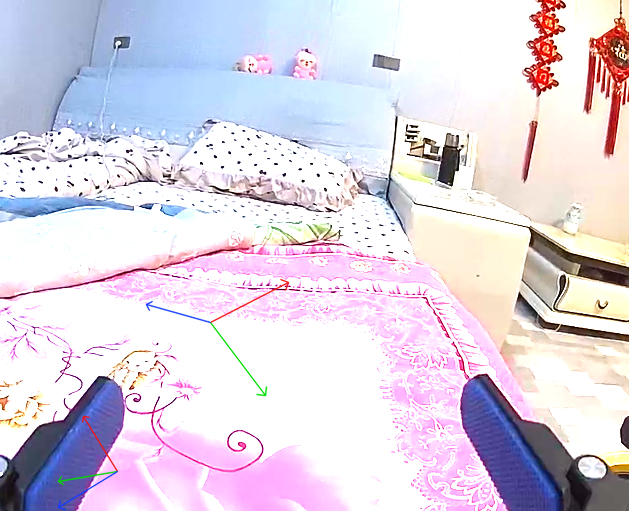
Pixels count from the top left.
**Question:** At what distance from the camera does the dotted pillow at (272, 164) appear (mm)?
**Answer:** 1796mm.

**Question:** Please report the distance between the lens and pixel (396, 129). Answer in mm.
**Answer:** It's 2179mm away.

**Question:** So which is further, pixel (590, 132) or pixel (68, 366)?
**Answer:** It would be pixel (590, 132).

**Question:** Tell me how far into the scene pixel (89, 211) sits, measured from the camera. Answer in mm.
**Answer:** It's 888mm away.

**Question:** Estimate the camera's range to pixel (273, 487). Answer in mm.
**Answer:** It's about 304mm away.

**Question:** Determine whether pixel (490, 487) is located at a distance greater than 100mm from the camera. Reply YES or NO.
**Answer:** YES.

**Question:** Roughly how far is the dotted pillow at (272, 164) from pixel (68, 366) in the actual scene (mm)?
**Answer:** Around 1486mm.

